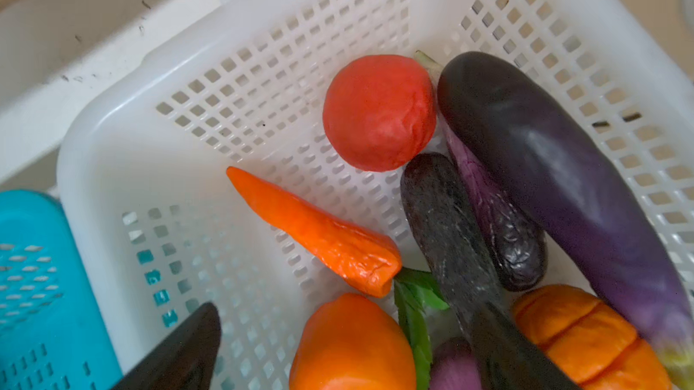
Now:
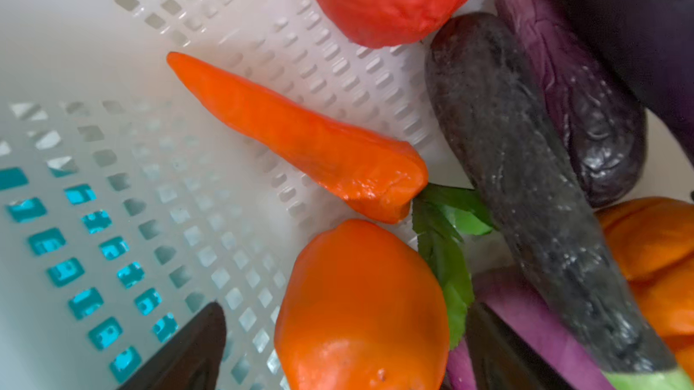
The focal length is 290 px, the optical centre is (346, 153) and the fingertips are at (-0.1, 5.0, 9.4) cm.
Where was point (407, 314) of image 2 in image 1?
[382, 363]
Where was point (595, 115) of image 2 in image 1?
[508, 225]
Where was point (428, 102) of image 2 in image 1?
[402, 208]
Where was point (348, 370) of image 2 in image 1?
out of view
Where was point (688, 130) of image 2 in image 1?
[555, 240]
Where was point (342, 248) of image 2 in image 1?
[342, 314]
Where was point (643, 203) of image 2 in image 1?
[550, 288]
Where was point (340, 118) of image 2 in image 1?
[342, 216]
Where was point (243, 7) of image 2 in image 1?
[279, 137]
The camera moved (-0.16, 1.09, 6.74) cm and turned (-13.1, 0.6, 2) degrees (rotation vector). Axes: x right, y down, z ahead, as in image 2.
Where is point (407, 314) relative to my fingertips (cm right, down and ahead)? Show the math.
In image 1: (382, 363)
Lens distortion: small, but non-square pixels can throw off triangulation
Depth: about 10.4 cm
Right of the camera: about 2.2 cm
Down from the camera: about 5.4 cm
Offset = (right, down, depth) - fingertips = (2.2, 5.4, 10.4) - (-0.1, 5.0, 9.4) = (2.3, 0.4, 1.0) cm
Between the fingers? maybe
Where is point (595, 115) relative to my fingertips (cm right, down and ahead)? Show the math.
In image 1: (508, 225)
Lens distortion: small
Corrected for the turn = (508, 225) rotated by (13.1, -0.6, -2) degrees = (501, 152)
Shift in x = 501 - 595 = -94 px
Pixels from centre = 501 - 346 = 155 px
Depth = (focal length * move right - pixels from centre * move ahead) / shift = (290 * (-0.16) - 155 * 6.74) / (-94) = (-46.4 - 1044.7) / (-94) = -1091.1 / (-94) = 11.6 cm
Right of the camera = (x - centre x) * depth / focal length = (595 - 346) * 11.6 / 290 = 10.0 cm
Down from the camera = (y - centre y) * depth / focal length = (115 - 153) * 11.6 / 290 = -1.5 cm
Offset = (right, down, depth) - fingertips = (10.0, -1.5, 11.6) - (-0.1, 5.0, 9.4) = (10.1, -6.5, 2.2) cm
Between the fingers? no
